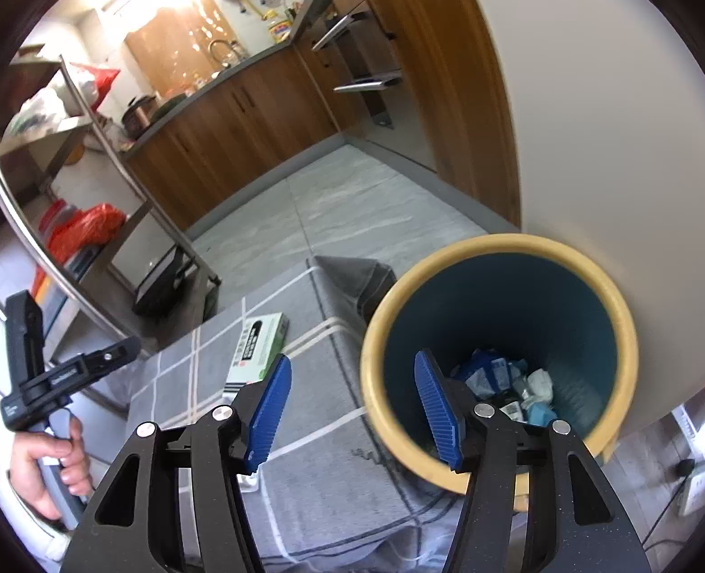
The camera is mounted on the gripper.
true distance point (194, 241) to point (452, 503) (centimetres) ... 191.8
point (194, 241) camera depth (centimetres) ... 163.0
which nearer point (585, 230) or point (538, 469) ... point (538, 469)
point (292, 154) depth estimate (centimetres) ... 152.9
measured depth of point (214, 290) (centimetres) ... 102.8
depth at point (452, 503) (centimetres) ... 18.5
